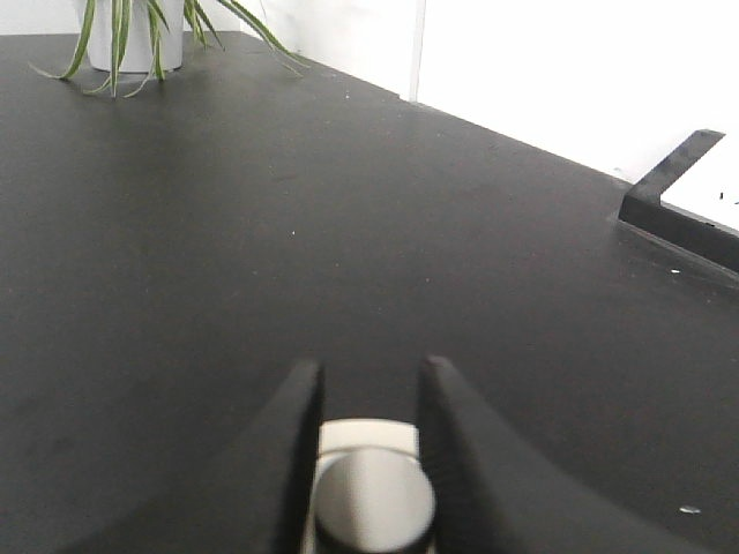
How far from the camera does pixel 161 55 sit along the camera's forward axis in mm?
894

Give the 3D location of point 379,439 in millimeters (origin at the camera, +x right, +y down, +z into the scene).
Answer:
(2, 45, 143)

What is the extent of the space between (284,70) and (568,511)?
998 mm

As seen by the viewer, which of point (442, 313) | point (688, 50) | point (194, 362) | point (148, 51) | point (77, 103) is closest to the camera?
point (194, 362)

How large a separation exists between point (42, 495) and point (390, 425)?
0.157 meters

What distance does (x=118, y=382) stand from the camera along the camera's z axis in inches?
10.98

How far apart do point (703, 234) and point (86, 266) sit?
44.3 centimetres

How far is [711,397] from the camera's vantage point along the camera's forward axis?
0.970 ft

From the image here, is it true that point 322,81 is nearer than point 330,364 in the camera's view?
No

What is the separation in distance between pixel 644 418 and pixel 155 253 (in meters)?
0.316

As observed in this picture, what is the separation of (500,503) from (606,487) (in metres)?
0.199

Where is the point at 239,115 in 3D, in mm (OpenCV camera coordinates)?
(-166, -181, 715)

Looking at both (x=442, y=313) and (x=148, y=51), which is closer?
(x=442, y=313)

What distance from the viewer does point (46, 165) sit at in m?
0.527

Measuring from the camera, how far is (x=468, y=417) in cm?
9.2

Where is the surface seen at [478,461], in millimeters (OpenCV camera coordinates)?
(15, 28, 80)

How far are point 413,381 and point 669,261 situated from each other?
25.5cm

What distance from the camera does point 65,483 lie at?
0.226 m

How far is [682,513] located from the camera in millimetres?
232

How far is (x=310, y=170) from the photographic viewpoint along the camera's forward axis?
1.826 feet

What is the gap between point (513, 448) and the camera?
8.4cm

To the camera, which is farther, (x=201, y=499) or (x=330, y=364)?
(x=330, y=364)

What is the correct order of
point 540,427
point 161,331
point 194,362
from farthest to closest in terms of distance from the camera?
1. point 161,331
2. point 194,362
3. point 540,427
